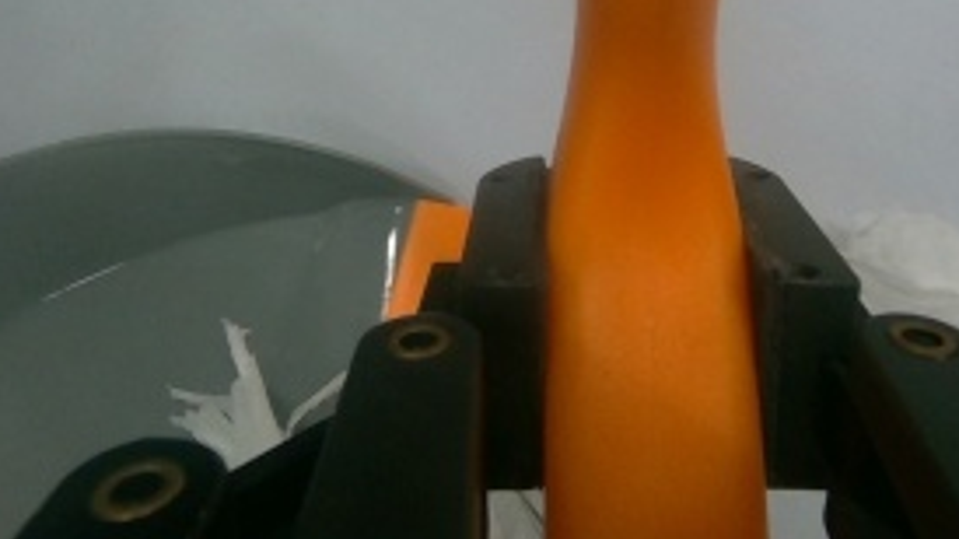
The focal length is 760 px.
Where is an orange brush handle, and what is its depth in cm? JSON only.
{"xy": [649, 337], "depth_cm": 7.6}
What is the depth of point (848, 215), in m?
0.178
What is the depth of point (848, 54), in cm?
20.1
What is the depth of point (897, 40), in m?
0.201
